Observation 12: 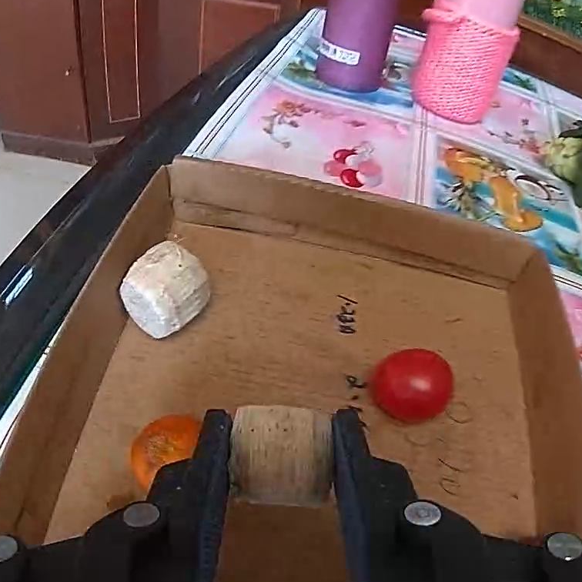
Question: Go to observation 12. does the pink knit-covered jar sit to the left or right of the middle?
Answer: right

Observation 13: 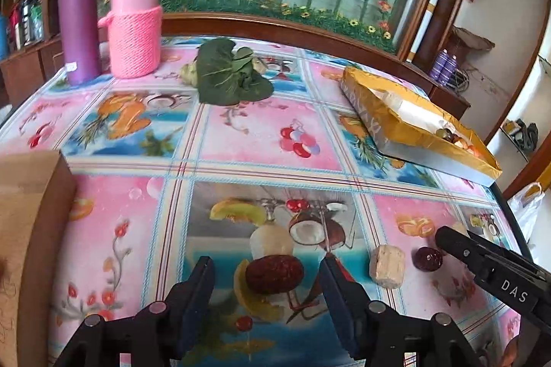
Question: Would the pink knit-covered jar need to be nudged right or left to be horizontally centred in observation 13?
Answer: right

